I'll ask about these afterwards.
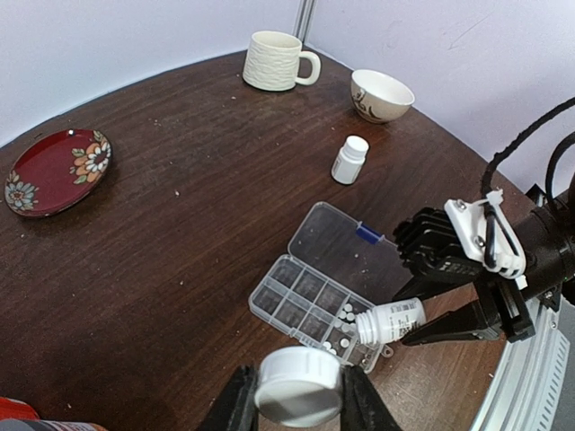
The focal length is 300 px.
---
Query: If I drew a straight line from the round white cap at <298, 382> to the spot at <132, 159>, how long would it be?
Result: about 36.7 cm
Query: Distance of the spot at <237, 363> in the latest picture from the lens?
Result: about 23.7 cm
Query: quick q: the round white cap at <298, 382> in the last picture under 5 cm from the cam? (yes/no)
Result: no
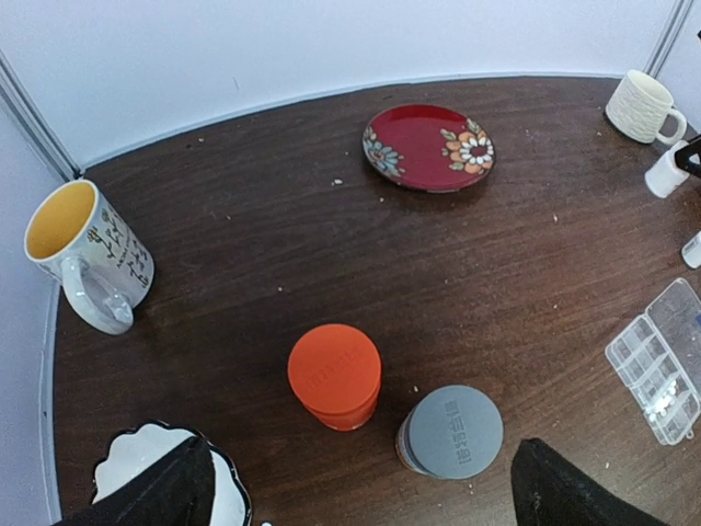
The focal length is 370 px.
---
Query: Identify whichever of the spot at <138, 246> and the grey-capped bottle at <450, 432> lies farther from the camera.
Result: the spot at <138, 246>
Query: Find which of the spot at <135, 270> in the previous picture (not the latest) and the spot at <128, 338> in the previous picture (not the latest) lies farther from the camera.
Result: the spot at <135, 270> in the previous picture (not the latest)
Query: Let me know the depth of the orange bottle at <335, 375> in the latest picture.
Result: about 19.5 cm
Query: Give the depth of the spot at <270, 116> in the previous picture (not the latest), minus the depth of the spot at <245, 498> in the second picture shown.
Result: 24.1 cm
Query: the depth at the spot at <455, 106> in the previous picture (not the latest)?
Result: about 57.7 cm
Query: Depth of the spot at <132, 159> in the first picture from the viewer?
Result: about 34.8 cm
